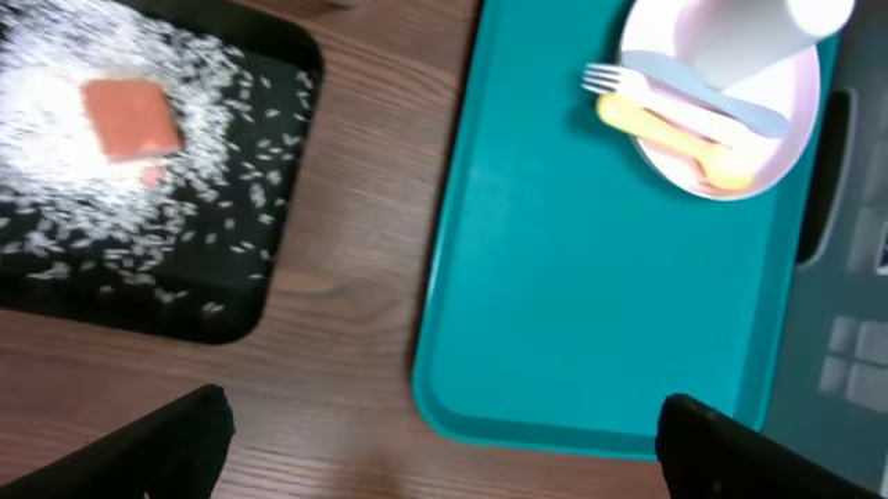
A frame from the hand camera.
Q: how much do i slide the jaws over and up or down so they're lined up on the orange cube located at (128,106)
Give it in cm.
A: 17.4 centimeters to the left, 3.6 centimeters up
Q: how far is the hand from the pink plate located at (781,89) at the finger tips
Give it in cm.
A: 42.6 centimeters
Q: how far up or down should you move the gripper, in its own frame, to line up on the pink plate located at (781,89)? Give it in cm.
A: 3.0 centimeters up
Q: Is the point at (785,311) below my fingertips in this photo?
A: no
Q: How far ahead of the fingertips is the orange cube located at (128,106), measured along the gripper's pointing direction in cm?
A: 18.4 centimeters
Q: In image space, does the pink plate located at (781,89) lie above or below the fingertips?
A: above
